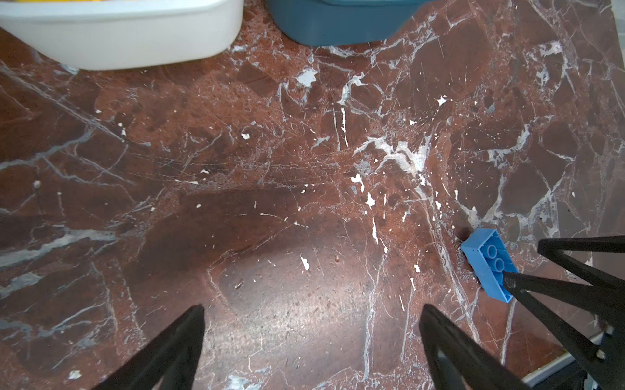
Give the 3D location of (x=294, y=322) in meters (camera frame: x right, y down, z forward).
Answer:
(-0.014, 0.101, 0.185)

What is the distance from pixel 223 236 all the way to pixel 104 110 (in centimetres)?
11.9

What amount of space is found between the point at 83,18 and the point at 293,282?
19.5 cm

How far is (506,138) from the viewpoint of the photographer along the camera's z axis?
0.892 feet

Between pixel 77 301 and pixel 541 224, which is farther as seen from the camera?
pixel 541 224

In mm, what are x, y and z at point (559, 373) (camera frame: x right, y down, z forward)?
(297, 202, 262)

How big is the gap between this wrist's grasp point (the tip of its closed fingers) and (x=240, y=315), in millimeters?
104

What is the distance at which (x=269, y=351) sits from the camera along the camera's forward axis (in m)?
0.177

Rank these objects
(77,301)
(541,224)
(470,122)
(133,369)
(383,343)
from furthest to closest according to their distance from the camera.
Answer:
1. (541,224)
2. (470,122)
3. (383,343)
4. (77,301)
5. (133,369)

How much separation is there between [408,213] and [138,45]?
0.247 metres

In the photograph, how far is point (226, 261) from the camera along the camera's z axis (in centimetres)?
17.3

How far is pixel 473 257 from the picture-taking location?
0.227 meters

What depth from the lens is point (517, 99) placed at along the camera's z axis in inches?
11.14

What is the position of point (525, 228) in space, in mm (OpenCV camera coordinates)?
(266, 40, 270)

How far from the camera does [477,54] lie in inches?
10.57

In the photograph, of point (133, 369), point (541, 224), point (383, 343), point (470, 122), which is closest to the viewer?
point (133, 369)

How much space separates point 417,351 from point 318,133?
0.727ft

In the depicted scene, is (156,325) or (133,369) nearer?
(133,369)

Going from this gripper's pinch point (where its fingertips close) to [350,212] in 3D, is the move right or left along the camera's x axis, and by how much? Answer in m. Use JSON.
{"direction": "right", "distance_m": 0.037}

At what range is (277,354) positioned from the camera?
17.9cm

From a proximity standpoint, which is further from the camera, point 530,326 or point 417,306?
point 530,326

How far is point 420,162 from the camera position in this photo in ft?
0.761

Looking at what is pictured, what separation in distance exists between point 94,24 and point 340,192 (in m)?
0.184

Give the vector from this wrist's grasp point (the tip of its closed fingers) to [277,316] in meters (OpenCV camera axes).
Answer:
(-0.027, 0.044, 0.087)

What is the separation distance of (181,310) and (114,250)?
6.2 cm

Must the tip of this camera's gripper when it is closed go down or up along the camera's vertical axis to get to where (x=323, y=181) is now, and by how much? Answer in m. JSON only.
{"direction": "up", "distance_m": 0.061}

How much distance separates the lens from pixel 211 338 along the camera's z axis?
0.546 ft
